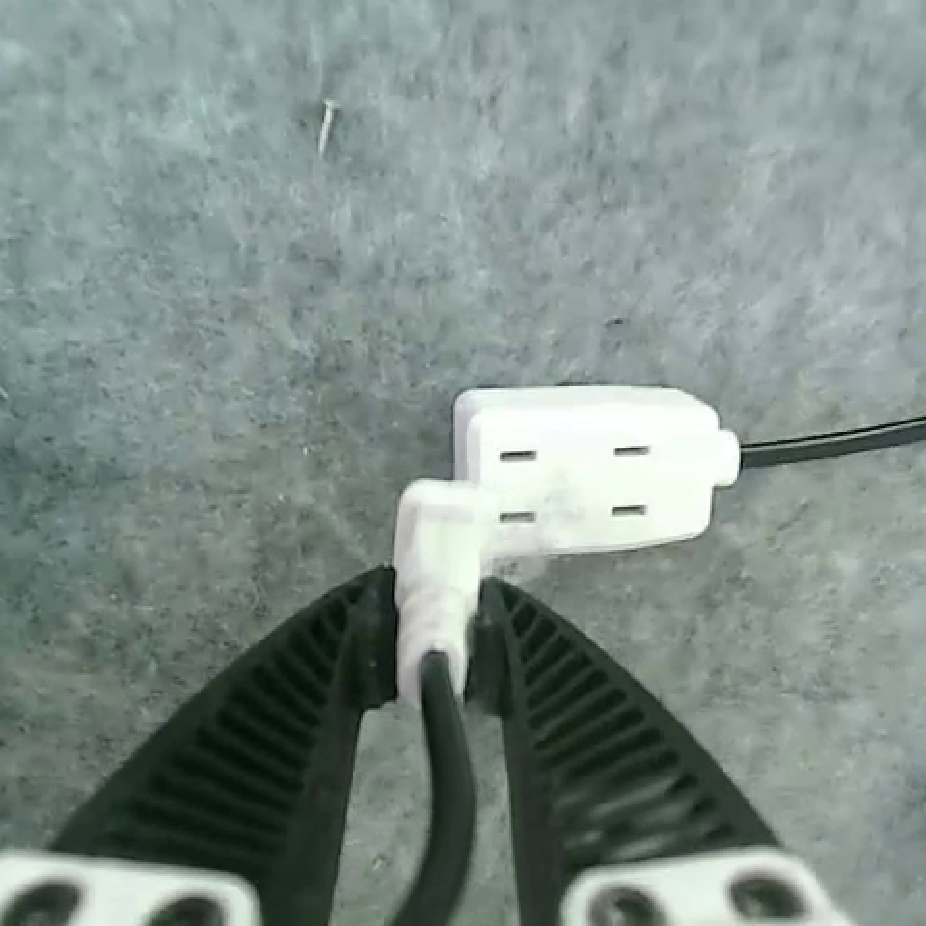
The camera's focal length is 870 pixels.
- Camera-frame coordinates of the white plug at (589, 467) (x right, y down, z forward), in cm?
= (1.7, 0.1, 16.2)
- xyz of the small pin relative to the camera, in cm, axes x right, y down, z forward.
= (-3.0, -6.3, 15.4)
